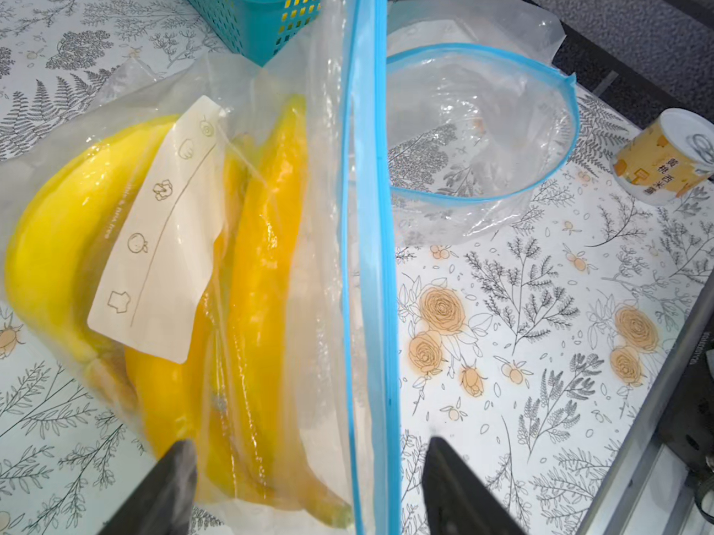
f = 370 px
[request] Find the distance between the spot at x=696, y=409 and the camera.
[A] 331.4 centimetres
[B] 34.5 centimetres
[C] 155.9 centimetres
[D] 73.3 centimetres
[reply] [B] 34.5 centimetres
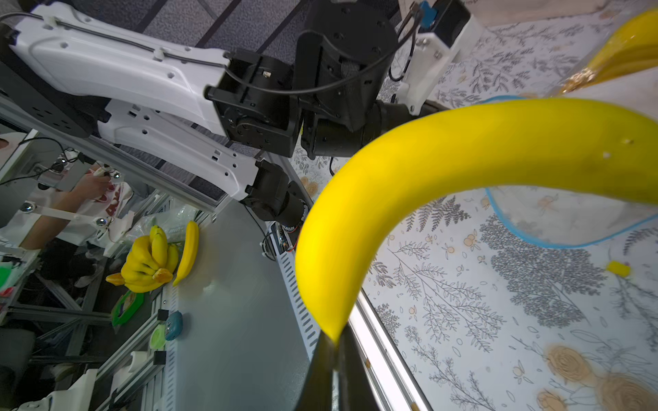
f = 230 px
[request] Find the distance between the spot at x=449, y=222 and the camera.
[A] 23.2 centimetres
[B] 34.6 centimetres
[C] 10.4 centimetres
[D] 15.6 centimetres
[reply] [B] 34.6 centimetres
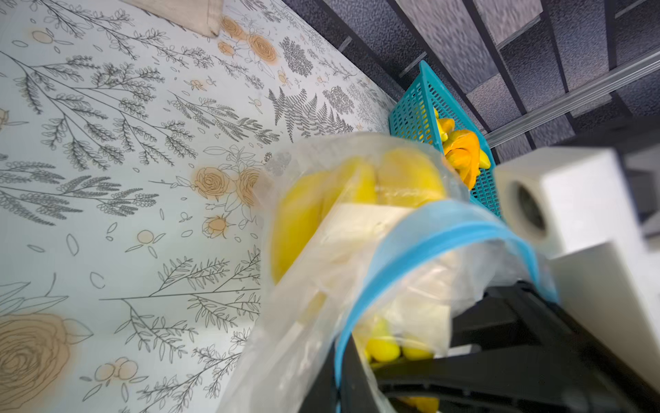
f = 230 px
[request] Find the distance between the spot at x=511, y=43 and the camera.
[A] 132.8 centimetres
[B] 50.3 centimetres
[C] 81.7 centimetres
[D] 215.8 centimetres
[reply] [B] 50.3 centimetres
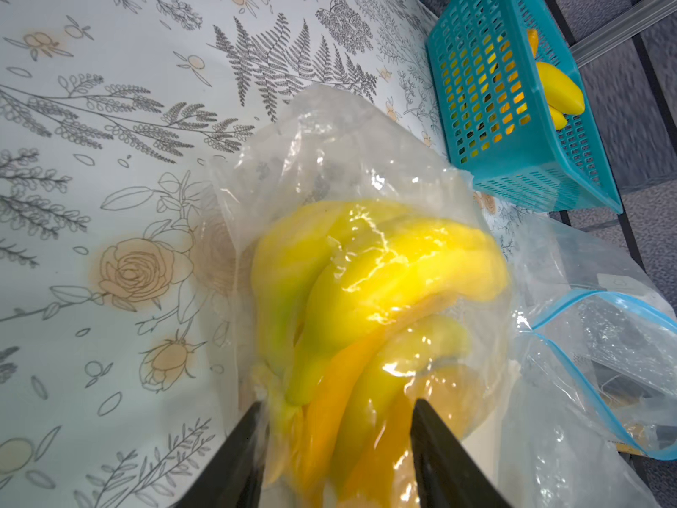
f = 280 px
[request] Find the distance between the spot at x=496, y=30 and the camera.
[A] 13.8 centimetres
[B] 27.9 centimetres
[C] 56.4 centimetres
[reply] [B] 27.9 centimetres
